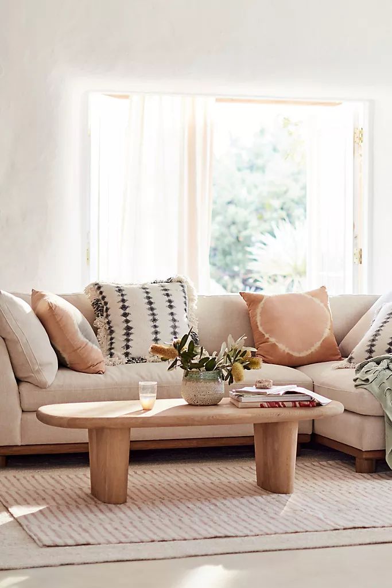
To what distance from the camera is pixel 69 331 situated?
12.7 ft

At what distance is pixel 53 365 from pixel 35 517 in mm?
1037

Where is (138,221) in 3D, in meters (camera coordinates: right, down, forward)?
(-0.46, -0.58, 6.06)

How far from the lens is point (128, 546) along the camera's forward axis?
2.49 metres

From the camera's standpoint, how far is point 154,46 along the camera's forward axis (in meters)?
4.74

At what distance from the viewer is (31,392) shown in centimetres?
363

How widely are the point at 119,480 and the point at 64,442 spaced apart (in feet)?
2.49

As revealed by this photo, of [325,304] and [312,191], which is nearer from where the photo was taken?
[325,304]

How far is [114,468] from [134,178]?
11.5 feet

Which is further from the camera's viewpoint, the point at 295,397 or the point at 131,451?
the point at 131,451

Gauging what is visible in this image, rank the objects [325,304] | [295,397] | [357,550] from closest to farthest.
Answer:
[357,550] → [295,397] → [325,304]

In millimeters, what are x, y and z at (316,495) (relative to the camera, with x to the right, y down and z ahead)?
(491, 823, 3105)

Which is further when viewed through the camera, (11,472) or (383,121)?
(383,121)

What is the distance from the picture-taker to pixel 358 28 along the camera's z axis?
16.3 ft

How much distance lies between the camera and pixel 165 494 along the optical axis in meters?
3.13

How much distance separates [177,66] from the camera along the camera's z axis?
4781 mm

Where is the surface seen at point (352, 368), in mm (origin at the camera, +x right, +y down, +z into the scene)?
(840, 397, 4086)

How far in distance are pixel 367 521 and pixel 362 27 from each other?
11.2 ft

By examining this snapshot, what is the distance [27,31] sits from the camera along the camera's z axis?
183 inches

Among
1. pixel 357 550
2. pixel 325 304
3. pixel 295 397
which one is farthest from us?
pixel 325 304

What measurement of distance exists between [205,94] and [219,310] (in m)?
1.53

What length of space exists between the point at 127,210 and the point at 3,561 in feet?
13.0

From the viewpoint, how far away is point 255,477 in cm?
344
